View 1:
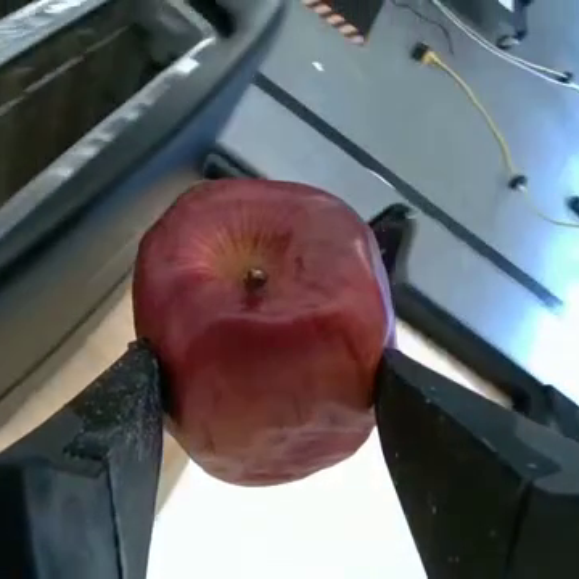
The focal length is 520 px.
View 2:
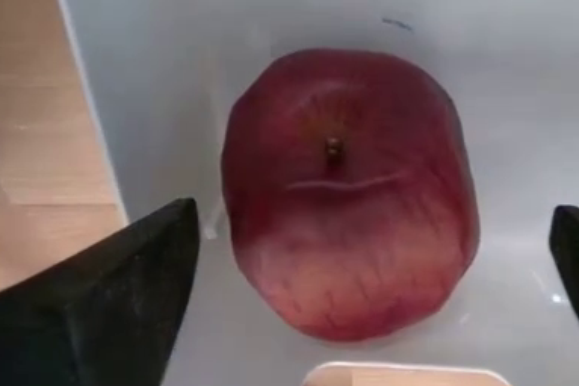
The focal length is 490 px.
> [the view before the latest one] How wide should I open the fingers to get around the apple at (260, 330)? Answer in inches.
1.9
